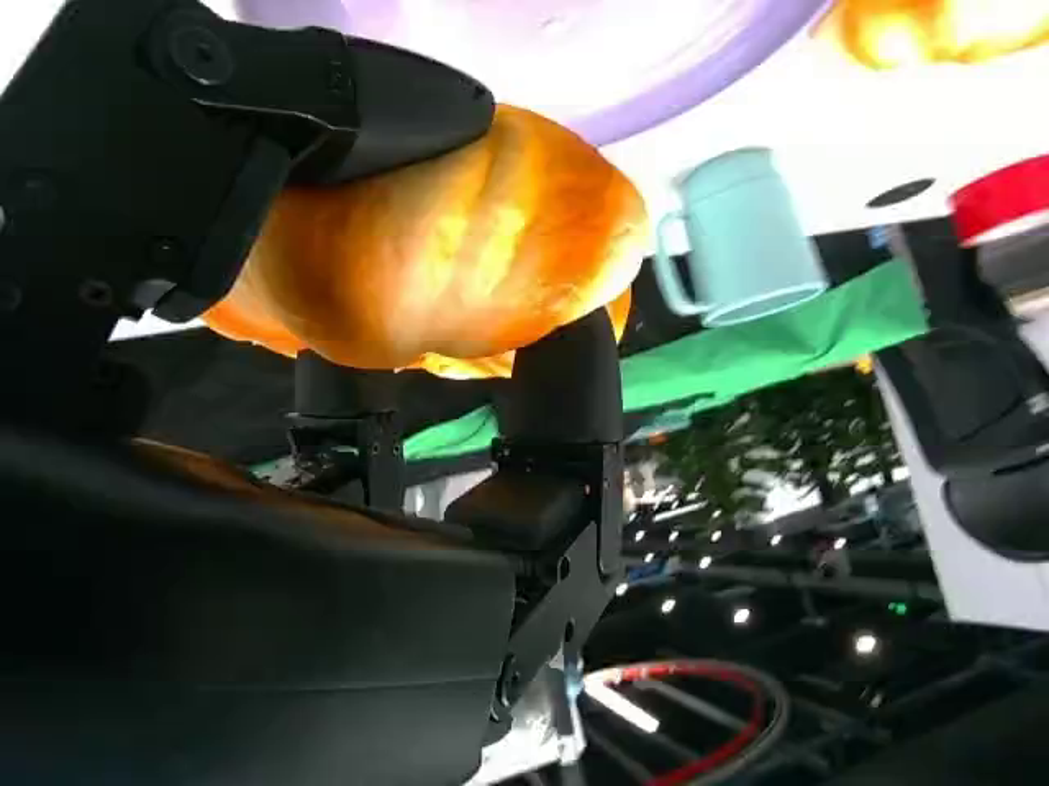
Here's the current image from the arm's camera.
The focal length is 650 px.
Operator: How wide is the mug, for grasping purposes, in mm?
Robot: 96 mm
